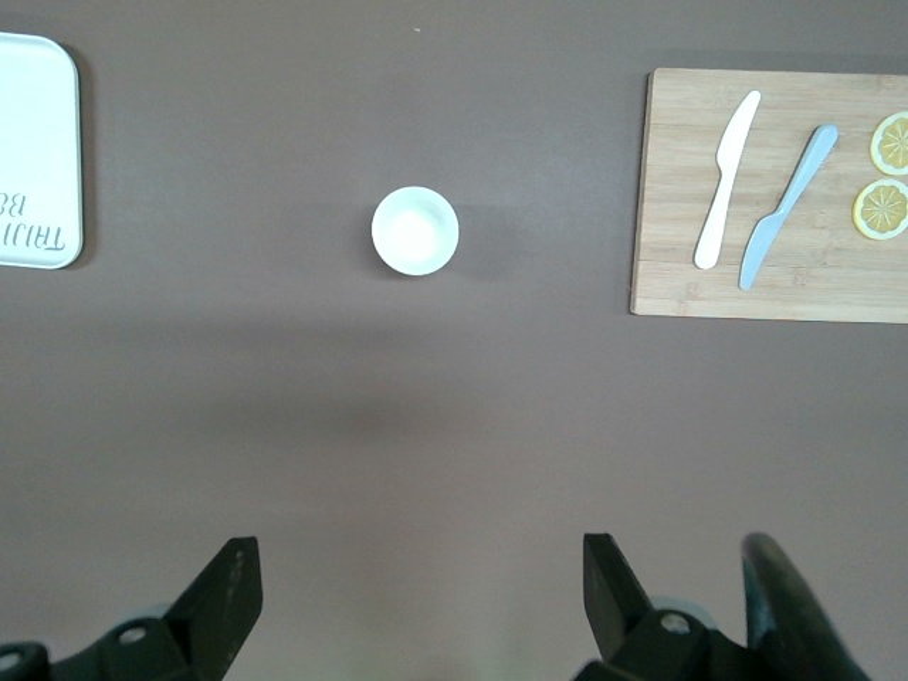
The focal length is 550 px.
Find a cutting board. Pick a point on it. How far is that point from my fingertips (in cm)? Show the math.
Where the fingertips would meet: at (421, 542), depth ~ 16.4 cm
Cutting board: at (825, 273), depth ~ 55.1 cm
Ahead = object depth - fingertip depth = 55.1 - 16.4 = 38.7 cm
Right of the fingertips ~ 38.3 cm
Down from the fingertips ~ -13.0 cm
Total distance = sqrt(ahead**2 + right**2 + down**2) = sqrt(38.7**2 + 38.3**2 + (-13.0)**2) = 56.0 cm
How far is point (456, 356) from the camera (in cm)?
58.0
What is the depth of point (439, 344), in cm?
57.8
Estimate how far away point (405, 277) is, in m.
0.566
